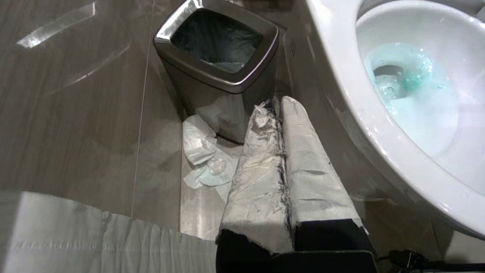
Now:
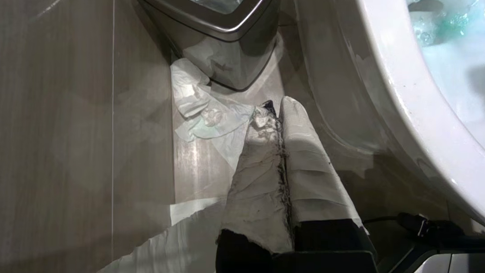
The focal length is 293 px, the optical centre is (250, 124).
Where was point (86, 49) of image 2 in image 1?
[125, 94]
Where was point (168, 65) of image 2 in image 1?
[181, 122]
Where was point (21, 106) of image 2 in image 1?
[84, 122]
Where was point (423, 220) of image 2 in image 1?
[410, 252]
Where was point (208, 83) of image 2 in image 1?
[215, 137]
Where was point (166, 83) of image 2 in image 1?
[178, 137]
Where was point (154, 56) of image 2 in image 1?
[171, 114]
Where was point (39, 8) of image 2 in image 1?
[102, 60]
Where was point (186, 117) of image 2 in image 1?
[194, 166]
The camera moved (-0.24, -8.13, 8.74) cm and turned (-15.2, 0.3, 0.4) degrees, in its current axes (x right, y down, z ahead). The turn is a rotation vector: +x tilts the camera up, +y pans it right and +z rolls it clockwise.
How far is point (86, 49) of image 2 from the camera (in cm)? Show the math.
Match in image 1: (125, 94)
Lens distortion: small
Corrected for the turn = (125, 94) rotated by (15.2, -0.3, -0.4) degrees = (114, 12)
Disparity in y = 12 − 49 = -37 px
Pixels from centre = 12 − 124 = -112 px
Depth = (focal length × move down − pixels from centre × move ahead) ÷ disparity = (293 × (-8.13) − (-112) × 8.74) ÷ (-37) = (-2382.09 − (-978.88)) ÷ (-37) = -1403.21 ÷ (-37) = 37.9 cm
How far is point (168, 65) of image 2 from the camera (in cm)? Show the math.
Match in image 1: (181, 122)
Lens distortion: small
Corrected for the turn = (181, 122) rotated by (15.2, -0.3, -0.4) degrees = (176, 43)
Disparity in y = 43 − 65 = -22 px
Pixels from centre = 43 − 124 = -81 px
Depth = (focal length × move down − pixels from centre × move ahead) ÷ disparity = (293 × (-8.13) − (-81) × 8.74) ÷ (-22) = (-2382.09 − (-707.94)) ÷ (-22) = -1674.15 ÷ (-22) = 76.1 cm
